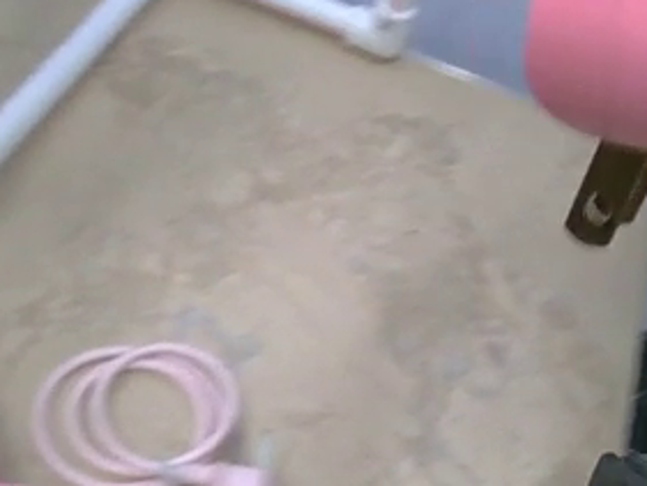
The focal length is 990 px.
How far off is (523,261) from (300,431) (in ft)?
0.746

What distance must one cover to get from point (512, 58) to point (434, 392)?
378mm

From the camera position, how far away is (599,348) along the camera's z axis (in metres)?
0.664

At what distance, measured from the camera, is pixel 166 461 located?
529mm

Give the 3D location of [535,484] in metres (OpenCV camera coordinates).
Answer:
(0.127, 0.145, 0.579)

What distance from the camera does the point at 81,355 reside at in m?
0.573

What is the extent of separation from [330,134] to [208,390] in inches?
9.95

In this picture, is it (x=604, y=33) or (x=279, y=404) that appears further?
(x=279, y=404)

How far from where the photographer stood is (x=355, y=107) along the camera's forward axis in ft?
2.560

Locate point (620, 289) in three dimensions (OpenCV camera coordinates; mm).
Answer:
(215, 34, 706)

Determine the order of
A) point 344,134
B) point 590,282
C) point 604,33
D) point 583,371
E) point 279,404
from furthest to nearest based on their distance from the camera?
point 344,134 > point 590,282 > point 583,371 > point 279,404 > point 604,33

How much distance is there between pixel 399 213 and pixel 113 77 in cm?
23.4

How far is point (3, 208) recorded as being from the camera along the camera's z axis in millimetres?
637

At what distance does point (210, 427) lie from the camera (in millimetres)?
560

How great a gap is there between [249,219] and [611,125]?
0.584 meters

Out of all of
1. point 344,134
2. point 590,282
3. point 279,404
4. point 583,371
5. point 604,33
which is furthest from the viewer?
point 344,134

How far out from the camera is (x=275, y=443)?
561mm

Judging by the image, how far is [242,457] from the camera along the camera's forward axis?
1.812 feet

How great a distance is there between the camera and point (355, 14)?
32.07 inches

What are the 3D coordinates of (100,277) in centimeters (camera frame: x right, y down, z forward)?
(-13.7, 2.2, 61.7)

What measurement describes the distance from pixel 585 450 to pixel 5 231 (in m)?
0.386

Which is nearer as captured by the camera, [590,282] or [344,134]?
[590,282]

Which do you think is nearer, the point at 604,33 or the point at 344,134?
the point at 604,33
